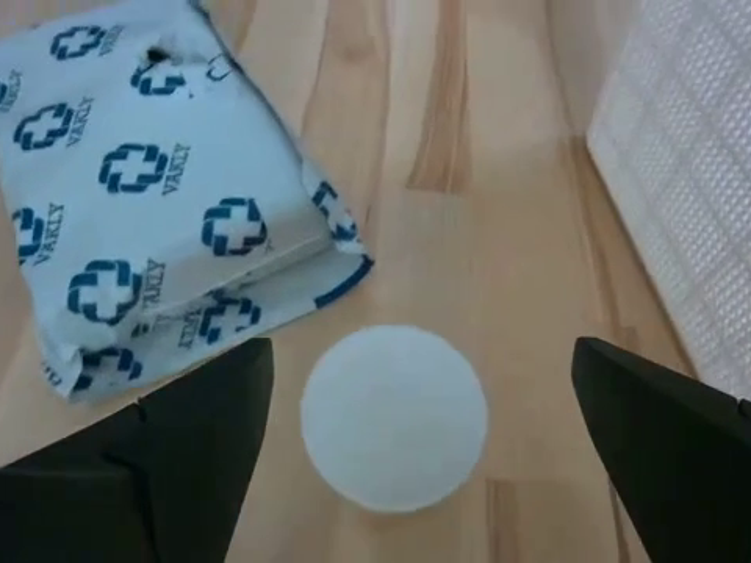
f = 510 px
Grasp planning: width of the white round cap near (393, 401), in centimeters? 4.4
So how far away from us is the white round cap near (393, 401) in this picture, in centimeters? 12.3
